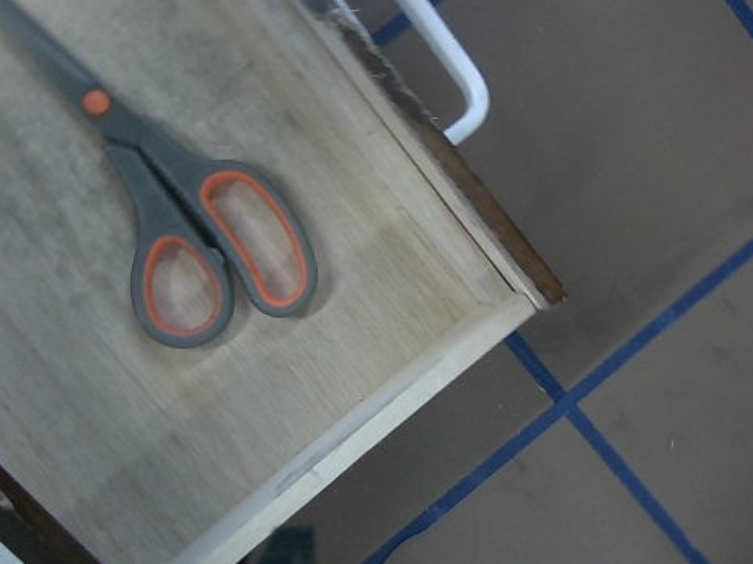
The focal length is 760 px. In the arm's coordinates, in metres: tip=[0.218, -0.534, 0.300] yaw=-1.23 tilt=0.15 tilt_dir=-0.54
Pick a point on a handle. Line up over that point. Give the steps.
Handle: pixel (181, 292)
Spot straight below the gripper: (448, 346)
Error right in the picture ≈ -0.123 m
Error up in the picture ≈ 0.044 m
Picture right, in the arm's axes = (cos(yaw), sin(yaw)) = (cos(-1.23), sin(-1.23)) = (0.334, -0.942)
Picture up, in the arm's axes = (-sin(yaw), cos(yaw)) = (0.942, 0.334)
Move = error right × picture right + error up × picture up = -0.123 × (0.334, -0.942) + 0.044 × (0.942, 0.334) = (0.000, 0.131) m
Goal = tip + move = (0.218, -0.534) + (0.000, 0.131) = (0.218, -0.403) m
Length of the move = √(0.000² + 0.131²) = 0.131 m
Lined up before the move (within 0.02 m)? 0.131 ≥ 0.02, so no
